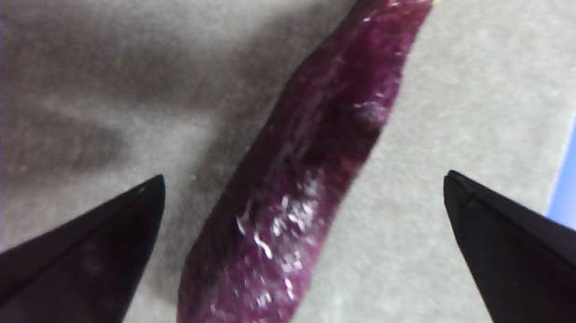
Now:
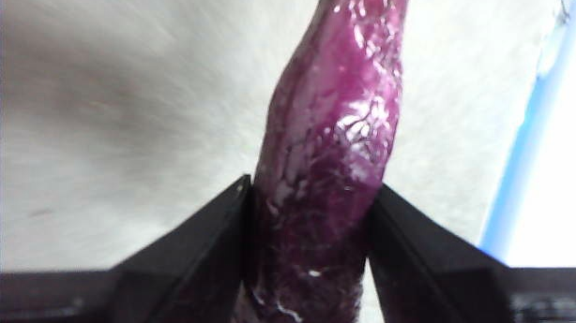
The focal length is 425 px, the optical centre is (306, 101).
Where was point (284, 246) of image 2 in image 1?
moved
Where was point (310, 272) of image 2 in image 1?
moved
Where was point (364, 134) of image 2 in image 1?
moved
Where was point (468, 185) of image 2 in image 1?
[528, 153]
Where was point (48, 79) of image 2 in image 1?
out of view
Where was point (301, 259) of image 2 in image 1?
moved
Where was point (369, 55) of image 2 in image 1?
moved
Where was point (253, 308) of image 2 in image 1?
moved
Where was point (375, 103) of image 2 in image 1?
moved
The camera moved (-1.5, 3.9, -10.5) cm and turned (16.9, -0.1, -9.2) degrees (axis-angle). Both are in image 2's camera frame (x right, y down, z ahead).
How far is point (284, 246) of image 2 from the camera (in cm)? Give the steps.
Match in image 1: it moved, so can't triangulate
Depth ≈ 10.4 cm
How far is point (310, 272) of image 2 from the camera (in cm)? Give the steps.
Match in image 1: it moved, so can't triangulate
Depth ≈ 10.4 cm
